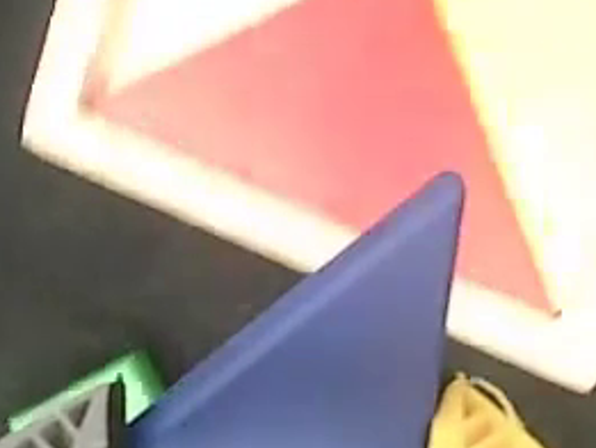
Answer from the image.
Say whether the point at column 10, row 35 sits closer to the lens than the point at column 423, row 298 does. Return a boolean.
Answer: false
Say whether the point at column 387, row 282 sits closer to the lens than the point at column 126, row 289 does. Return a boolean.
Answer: true
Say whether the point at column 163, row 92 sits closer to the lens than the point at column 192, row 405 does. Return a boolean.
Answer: false
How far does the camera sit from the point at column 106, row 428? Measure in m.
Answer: 0.112 m
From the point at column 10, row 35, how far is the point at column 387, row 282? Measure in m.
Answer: 0.132 m
